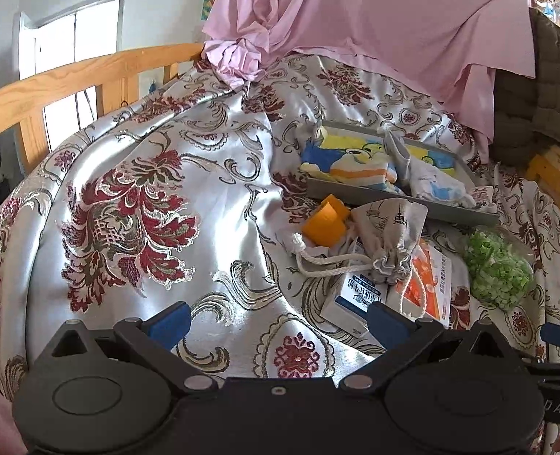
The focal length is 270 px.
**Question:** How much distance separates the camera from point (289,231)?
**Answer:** 34.2 cm.

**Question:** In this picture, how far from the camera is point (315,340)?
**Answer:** 21.1 cm.

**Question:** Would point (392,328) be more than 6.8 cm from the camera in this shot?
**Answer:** Yep.

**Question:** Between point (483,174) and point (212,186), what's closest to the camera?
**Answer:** Point (212,186).

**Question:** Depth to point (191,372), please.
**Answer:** 6.3 cm.

